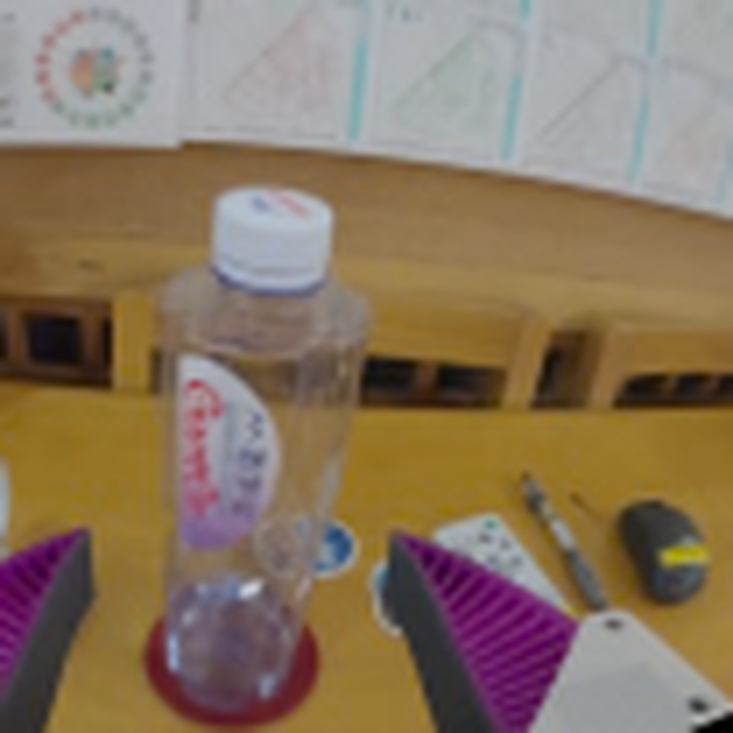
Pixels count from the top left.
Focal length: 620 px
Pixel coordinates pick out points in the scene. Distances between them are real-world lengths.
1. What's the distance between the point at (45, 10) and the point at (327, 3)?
19.8 centimetres.
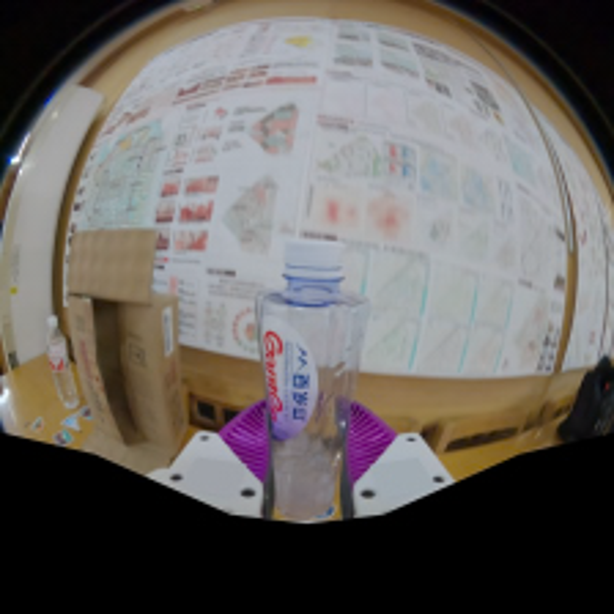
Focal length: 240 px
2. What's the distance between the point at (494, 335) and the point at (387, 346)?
27.0 centimetres.
